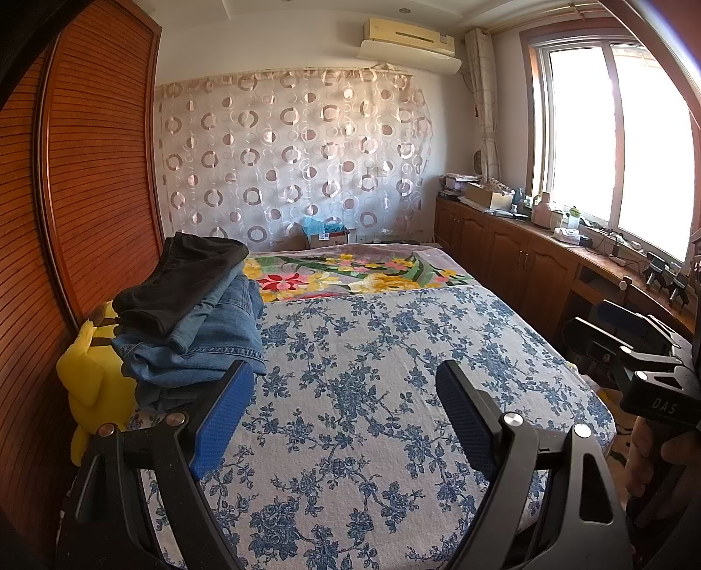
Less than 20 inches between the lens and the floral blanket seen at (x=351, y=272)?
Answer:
No.
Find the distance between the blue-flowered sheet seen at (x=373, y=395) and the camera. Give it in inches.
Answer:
12.2 inches.
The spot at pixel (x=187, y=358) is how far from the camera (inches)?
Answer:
9.4 inches.
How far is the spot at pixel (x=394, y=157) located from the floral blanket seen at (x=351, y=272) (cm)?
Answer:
127.6 centimeters.
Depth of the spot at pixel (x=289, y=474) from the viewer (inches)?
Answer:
8.5 inches.
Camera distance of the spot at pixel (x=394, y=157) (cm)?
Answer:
197.1 centimeters.
